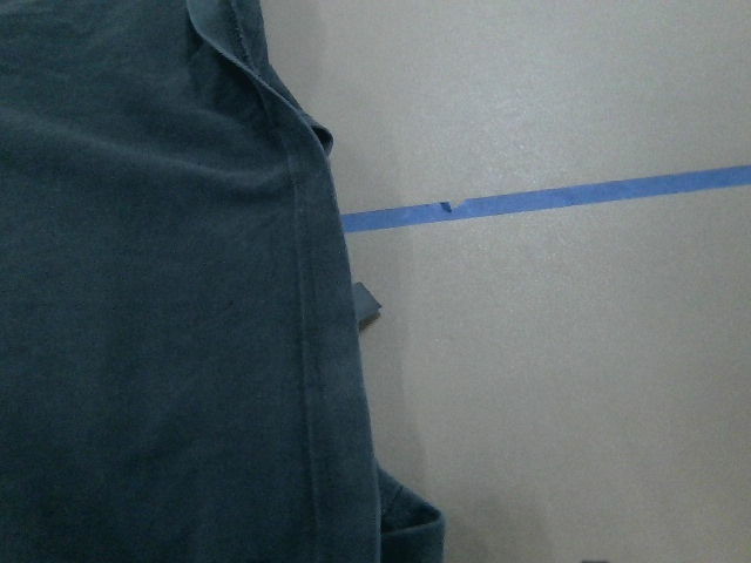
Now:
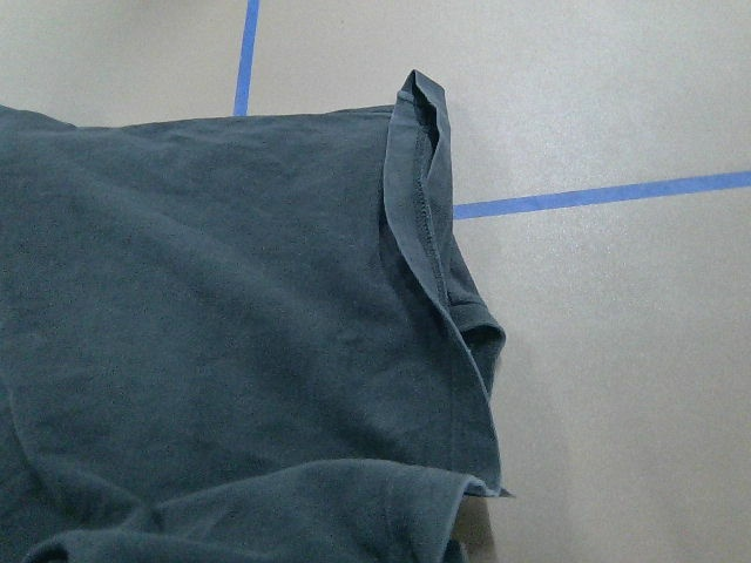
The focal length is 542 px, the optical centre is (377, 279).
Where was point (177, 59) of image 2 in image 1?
out of view
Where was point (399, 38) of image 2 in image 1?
out of view
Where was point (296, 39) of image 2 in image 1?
out of view
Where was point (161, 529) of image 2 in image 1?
out of view
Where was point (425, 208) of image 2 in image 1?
moved
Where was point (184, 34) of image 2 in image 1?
out of view
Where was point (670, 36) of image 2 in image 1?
out of view
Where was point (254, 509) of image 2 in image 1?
out of view
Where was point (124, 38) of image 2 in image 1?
out of view
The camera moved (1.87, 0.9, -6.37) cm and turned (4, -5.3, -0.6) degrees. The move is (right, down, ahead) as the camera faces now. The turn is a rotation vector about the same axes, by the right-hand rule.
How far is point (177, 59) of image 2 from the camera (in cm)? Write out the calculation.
Match in image 1: out of view, so can't triangulate
Depth ~ 42.4 cm
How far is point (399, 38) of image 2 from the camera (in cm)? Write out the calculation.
Match in image 1: out of view, so can't triangulate
Depth ~ 39.7 cm
